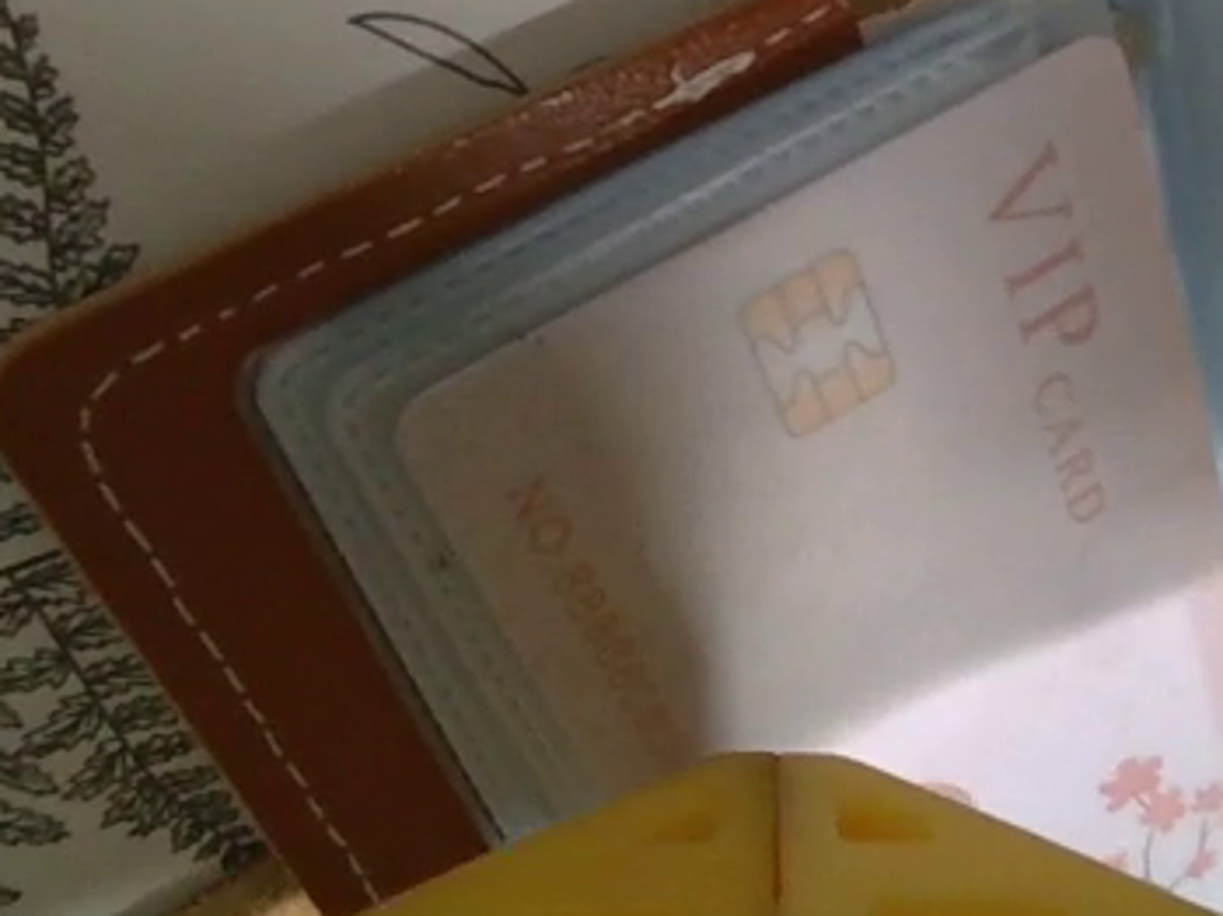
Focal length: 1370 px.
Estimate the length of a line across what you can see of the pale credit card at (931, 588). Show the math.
Physical size ≈ 5.5 cm
Edges: (587, 772), (1207, 441)
Apparent size = sqrt((1207 - 587)^2 + (772 - 441)^2) = 703 px
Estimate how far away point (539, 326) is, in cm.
8.2
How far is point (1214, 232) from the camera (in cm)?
10.5
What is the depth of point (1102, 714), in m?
0.11
